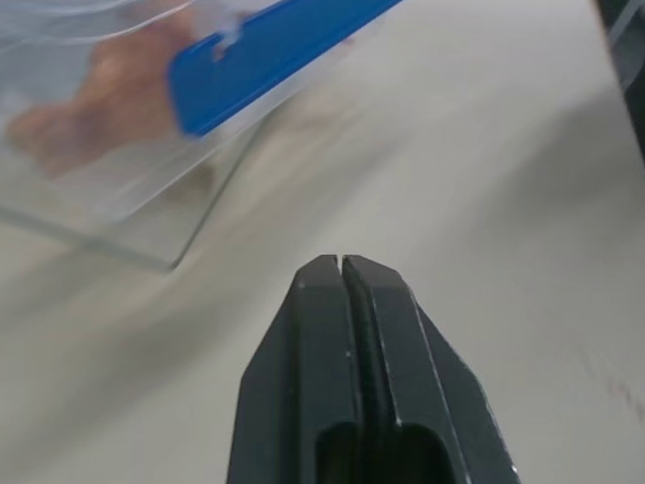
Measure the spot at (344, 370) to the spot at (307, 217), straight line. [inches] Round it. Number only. 6
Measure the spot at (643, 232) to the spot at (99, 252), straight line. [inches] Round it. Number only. 9
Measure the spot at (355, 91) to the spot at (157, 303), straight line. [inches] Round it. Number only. 6
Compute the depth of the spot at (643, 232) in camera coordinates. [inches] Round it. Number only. 9
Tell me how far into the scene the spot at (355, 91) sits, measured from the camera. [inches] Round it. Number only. 11
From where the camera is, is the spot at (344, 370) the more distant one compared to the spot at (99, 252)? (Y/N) N
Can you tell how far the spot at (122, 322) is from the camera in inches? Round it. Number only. 6
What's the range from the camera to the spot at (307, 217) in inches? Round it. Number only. 8
